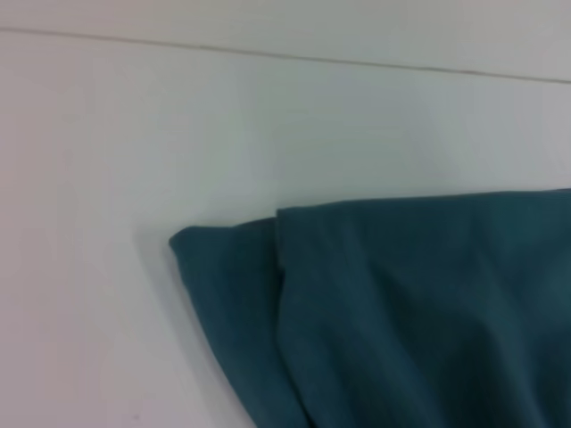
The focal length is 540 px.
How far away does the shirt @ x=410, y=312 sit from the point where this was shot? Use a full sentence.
The camera is separated from the shirt @ x=410, y=312 by 0.242 metres.
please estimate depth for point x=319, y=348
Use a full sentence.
Point x=319, y=348 appears at a camera distance of 0.218 metres.
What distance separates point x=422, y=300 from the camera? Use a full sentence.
Point x=422, y=300 lies at roughly 0.248 metres from the camera.
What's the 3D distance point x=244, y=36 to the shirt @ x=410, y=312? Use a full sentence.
The straight-line distance between point x=244, y=36 and the shirt @ x=410, y=312 is 0.175 metres.
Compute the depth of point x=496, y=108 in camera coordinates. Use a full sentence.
The z-distance from the camera to point x=496, y=108 is 0.346 metres.
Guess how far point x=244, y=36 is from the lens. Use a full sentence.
The camera depth at point x=244, y=36 is 0.304 metres.
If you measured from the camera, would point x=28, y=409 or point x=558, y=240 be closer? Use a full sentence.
Between point x=28, y=409 and point x=558, y=240, the one that comes first in depth is point x=28, y=409.
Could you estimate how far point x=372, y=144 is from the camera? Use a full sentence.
The estimated depth of point x=372, y=144 from the camera is 0.293 metres.
